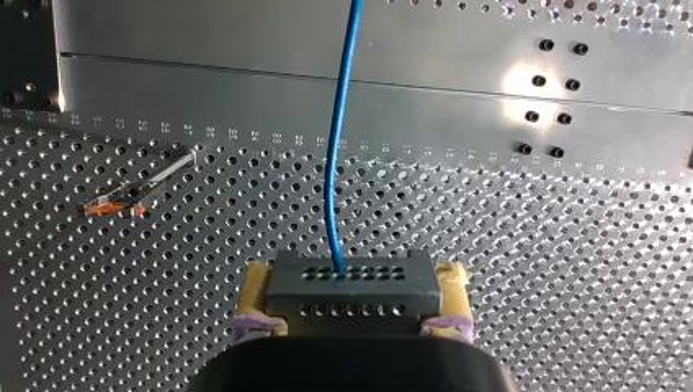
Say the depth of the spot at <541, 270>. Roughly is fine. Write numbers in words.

forty-nine centimetres

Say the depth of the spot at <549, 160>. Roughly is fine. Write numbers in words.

forty-six centimetres

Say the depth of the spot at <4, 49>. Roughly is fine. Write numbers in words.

forty-two centimetres

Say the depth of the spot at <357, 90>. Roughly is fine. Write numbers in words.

forty-three centimetres

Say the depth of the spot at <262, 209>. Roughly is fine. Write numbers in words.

forty-seven centimetres

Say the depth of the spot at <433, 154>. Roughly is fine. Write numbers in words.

forty-five centimetres

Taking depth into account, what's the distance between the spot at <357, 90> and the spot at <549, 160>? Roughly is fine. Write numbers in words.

nineteen centimetres

